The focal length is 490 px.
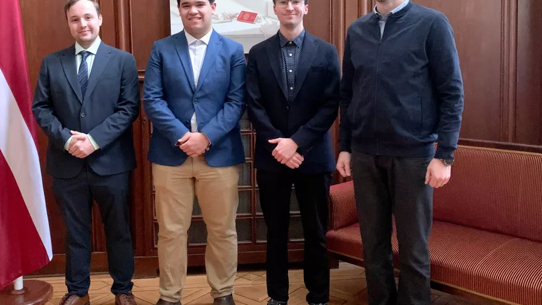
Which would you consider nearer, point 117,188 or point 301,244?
point 117,188

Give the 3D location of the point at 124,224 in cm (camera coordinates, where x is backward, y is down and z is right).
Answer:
(-238, 35, -72)

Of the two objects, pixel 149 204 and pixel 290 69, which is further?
pixel 149 204

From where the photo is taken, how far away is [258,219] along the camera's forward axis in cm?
305

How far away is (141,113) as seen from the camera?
9.30 ft

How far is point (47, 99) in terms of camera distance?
231cm

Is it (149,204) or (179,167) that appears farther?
(149,204)

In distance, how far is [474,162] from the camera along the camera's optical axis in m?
2.55

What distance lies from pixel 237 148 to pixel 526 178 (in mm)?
1380

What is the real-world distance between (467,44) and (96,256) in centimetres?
264

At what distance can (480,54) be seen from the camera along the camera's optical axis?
305 cm

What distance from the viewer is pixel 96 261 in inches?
117

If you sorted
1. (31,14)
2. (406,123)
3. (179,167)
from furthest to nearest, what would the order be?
(31,14) > (179,167) > (406,123)

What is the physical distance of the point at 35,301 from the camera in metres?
2.54

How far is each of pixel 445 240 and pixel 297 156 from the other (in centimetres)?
85

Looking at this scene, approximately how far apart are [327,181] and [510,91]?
157 cm

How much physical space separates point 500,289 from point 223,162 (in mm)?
1253

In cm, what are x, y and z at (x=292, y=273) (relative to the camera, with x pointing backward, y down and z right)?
(-298, 74, 13)

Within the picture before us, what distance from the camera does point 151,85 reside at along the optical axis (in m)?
2.22

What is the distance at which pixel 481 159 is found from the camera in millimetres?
2531

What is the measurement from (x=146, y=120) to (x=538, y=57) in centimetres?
243

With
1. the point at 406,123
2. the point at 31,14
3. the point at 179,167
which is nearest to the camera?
the point at 406,123

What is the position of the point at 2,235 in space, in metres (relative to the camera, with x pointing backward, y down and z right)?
(-2.48, 0.43, -1.38)
